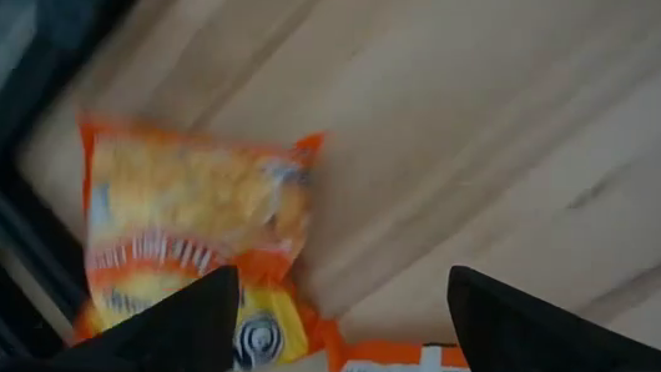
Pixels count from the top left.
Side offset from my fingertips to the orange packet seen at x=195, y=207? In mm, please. 60 left
